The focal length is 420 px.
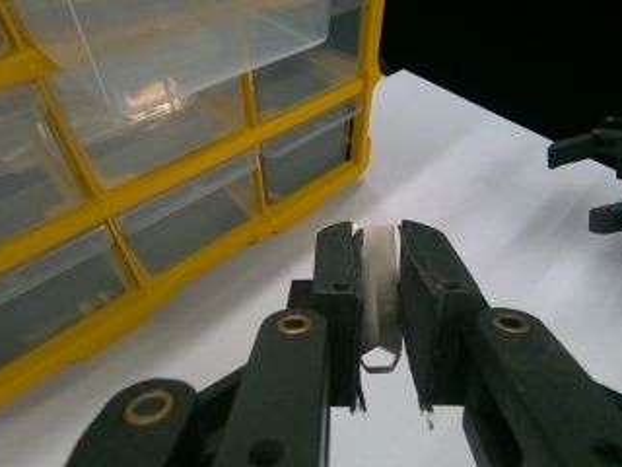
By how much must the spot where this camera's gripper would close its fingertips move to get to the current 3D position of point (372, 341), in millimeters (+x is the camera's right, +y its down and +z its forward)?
(-3, 15, -25)

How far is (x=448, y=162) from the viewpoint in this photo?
1.616ft

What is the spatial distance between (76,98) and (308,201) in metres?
0.225

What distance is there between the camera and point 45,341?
306 millimetres

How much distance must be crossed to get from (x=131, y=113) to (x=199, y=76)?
3.1 centimetres

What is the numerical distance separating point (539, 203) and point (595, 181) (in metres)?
0.090

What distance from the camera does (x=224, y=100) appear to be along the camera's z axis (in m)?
0.295

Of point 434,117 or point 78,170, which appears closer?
point 78,170

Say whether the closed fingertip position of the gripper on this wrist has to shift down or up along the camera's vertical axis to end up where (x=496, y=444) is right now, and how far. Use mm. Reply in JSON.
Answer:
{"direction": "down", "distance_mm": 25}

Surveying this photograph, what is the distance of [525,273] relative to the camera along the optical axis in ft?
1.264

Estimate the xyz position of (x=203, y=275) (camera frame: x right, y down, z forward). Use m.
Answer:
(-0.094, 0.037, 0.377)

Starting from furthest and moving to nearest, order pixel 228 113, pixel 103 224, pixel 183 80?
pixel 228 113
pixel 103 224
pixel 183 80

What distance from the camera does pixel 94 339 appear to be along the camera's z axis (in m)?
0.315

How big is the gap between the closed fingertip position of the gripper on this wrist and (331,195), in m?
0.341

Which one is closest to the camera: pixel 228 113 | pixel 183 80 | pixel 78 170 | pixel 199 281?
pixel 183 80

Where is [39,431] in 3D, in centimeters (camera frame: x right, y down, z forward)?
(-18.2, 13.2, 29.1)

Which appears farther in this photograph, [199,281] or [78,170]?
[199,281]

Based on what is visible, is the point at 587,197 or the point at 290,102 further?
the point at 587,197

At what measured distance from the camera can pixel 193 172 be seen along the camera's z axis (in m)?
0.301

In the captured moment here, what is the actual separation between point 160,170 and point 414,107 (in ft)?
1.294

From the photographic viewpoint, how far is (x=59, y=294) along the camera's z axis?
0.293 m

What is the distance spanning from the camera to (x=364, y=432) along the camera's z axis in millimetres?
291

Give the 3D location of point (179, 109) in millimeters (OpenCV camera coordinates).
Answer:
(-84, -80, 276)

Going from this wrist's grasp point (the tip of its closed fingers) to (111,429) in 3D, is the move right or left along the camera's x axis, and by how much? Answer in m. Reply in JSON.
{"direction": "left", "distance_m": 0.040}

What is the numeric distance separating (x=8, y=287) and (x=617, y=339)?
0.445 metres

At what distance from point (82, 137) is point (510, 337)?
0.246 meters

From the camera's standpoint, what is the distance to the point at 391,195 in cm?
45.2
